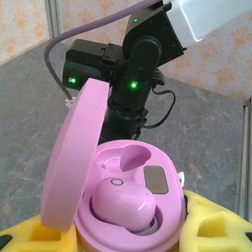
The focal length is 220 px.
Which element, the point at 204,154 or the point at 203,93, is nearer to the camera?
the point at 204,154

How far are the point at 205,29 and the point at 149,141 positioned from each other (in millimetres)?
298

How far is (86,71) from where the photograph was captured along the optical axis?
29.8cm

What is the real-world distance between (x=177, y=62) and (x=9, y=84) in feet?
1.683

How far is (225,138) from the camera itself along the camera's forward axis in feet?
1.768

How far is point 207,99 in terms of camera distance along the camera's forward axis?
64.6 cm

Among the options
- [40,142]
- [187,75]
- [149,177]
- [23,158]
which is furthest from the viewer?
[187,75]

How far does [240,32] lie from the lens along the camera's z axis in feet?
1.969

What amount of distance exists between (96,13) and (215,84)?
46.1cm

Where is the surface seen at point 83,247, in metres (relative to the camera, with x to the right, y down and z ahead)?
(-0.013, 0.038, 0.068)

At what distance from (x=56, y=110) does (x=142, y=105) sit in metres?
0.287

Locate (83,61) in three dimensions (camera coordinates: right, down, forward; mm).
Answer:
(-57, -86, 294)

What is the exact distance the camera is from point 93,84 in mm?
79

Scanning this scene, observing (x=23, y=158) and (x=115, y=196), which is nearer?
(x=115, y=196)

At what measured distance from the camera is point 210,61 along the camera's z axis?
2.237 feet

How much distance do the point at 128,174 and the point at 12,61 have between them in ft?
2.374

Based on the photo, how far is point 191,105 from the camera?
619 mm

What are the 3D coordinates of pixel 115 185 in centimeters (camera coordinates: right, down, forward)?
(-0.3, 1.9, 7.1)

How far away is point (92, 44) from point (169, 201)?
0.275m

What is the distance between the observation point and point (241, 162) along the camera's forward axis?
1.614 ft

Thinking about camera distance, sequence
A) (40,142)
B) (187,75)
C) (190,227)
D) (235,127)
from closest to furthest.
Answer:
(190,227) < (40,142) < (235,127) < (187,75)

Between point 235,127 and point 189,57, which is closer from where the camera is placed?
point 235,127

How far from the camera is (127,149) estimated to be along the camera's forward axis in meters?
0.105
